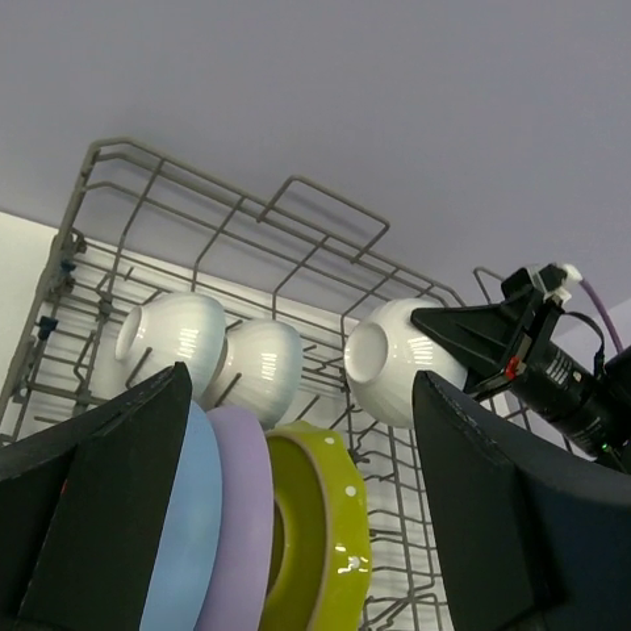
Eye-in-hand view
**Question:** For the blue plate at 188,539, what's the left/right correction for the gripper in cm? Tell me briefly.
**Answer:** Looks like 6.2 cm to the left.

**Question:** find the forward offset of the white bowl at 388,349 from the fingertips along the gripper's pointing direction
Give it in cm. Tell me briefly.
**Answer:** Estimated 16.6 cm.

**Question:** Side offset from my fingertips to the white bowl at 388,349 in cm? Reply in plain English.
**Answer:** 5.9 cm to the right to line up with the white bowl at 388,349.

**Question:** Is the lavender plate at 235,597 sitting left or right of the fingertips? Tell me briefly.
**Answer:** From what I can see, left.

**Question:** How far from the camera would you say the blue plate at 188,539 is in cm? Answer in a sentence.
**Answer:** The depth is 26.4 cm.

